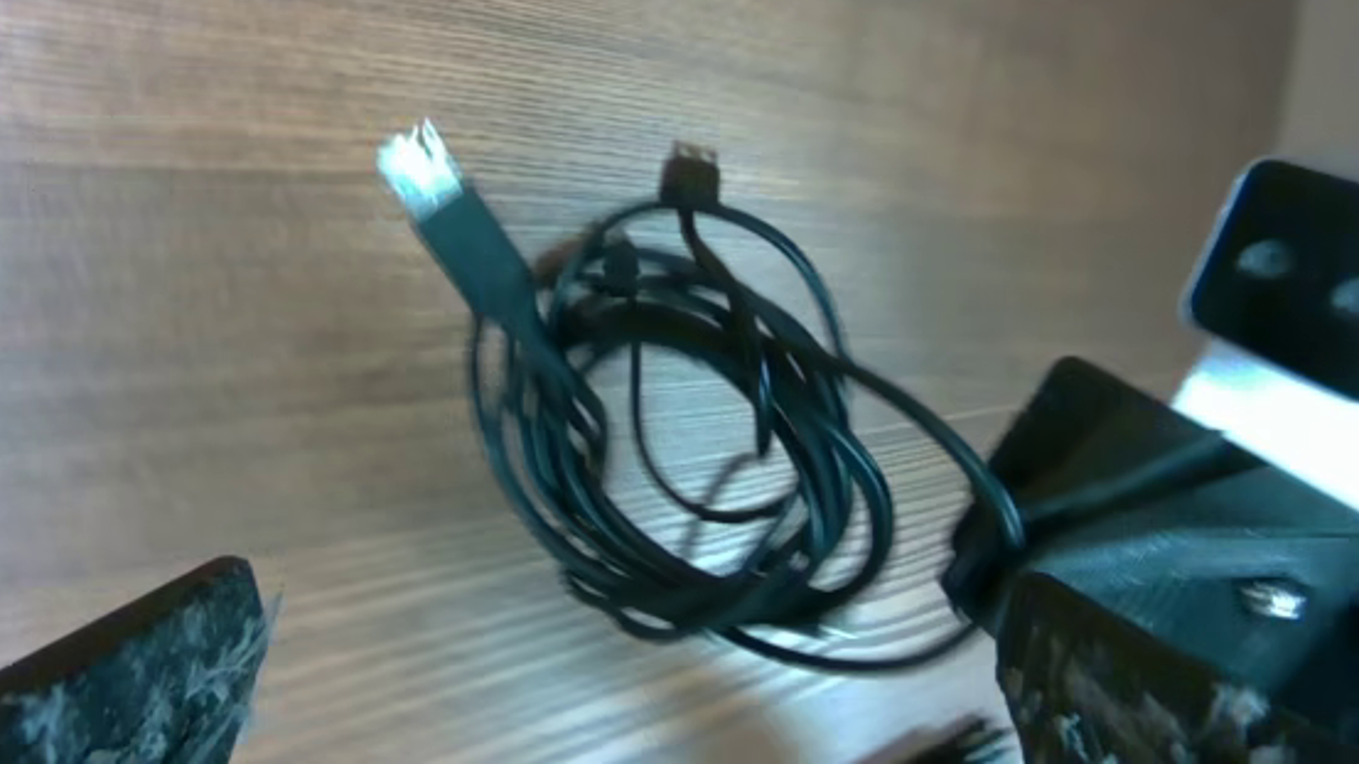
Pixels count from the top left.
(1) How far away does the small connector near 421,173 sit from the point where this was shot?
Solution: 27.1cm
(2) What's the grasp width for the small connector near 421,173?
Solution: 2.3cm
